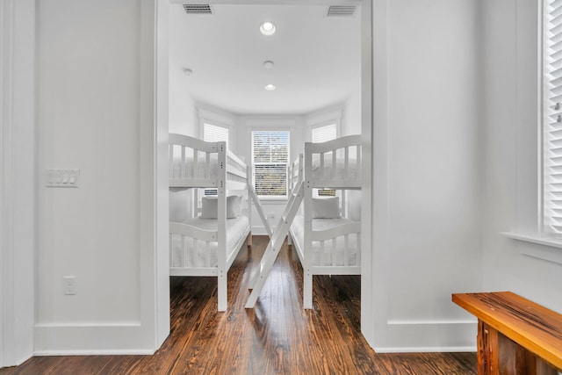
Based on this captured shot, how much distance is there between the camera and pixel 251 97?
13.9ft

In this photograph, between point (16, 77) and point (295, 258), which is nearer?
point (16, 77)

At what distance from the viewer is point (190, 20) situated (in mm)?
2396

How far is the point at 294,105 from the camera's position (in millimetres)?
4664

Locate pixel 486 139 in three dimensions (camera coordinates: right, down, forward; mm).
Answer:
(1213, -286, 1555)

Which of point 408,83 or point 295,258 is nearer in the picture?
point 408,83

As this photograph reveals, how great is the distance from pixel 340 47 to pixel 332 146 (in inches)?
54.8

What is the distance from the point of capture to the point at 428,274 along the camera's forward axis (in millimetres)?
1577

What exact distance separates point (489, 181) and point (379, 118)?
2.39 feet

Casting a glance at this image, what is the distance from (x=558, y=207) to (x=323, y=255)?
138 centimetres

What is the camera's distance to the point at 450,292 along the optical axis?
5.18 feet

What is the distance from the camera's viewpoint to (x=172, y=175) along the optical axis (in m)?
2.10

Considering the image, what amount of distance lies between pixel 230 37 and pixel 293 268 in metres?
2.59

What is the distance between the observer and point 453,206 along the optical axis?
1.58 metres

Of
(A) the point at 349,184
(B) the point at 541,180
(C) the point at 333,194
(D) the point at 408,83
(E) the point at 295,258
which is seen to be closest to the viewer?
(B) the point at 541,180

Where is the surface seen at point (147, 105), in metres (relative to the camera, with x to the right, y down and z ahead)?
(-0.78, -0.48, 1.54)

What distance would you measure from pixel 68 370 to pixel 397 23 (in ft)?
8.80

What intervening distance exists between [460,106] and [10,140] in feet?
8.46

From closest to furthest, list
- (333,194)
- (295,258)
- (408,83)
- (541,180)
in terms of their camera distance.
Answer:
(541,180), (408,83), (295,258), (333,194)

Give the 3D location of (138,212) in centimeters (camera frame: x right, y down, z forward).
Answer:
(-85, 15, 156)

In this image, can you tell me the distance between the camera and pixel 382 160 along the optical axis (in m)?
1.56

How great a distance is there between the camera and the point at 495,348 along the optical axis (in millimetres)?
1141
